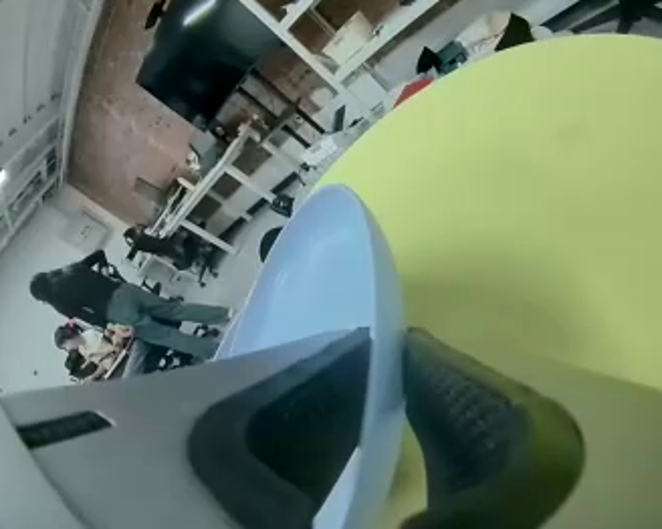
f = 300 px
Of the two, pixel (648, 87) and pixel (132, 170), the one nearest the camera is pixel (648, 87).
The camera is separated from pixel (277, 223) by 2.91 m.
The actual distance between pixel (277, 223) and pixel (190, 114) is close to 1.23 m.
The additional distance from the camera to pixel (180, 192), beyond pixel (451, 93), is 2.96 m.
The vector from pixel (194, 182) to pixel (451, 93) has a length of 3.60 m.
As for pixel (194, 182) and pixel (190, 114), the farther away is pixel (194, 182).
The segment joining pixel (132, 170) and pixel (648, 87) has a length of 4.55 m.
